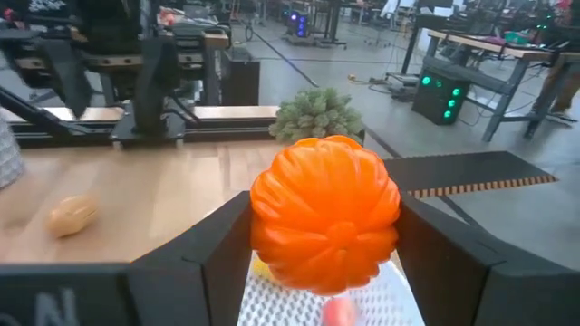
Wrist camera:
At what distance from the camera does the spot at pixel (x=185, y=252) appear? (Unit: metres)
Depth: 0.062m.
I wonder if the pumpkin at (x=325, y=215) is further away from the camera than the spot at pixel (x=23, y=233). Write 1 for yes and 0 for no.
0
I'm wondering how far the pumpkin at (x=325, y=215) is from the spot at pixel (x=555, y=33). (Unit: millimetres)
approx 3989mm
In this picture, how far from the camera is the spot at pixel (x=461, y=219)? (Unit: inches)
Somewhere near 73.4in.
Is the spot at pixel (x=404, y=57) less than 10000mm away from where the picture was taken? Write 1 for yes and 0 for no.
1
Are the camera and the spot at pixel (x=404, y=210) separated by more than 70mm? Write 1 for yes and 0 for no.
1
